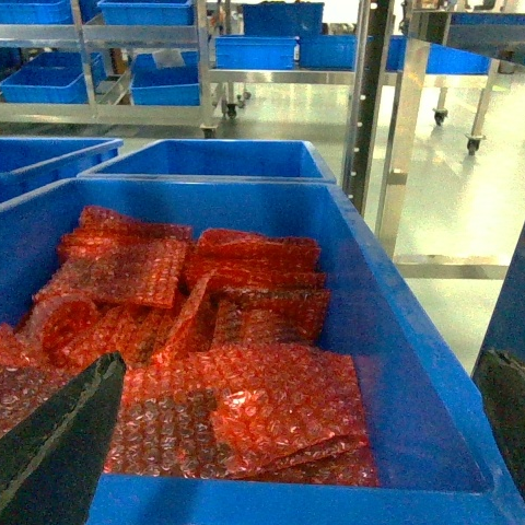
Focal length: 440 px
Along the gripper's pointing direction, would the large blue bin at (406, 385) lie beyond a 1.6 in advance? Reply YES or NO. Answer: YES
I need to center on the large blue bin at (406, 385). Shift left or right? Answer: right
Find the gripper-frame vertical offset from the pointing axis to the large blue bin at (406, 385). Roughly is fine. Answer: down 3 in
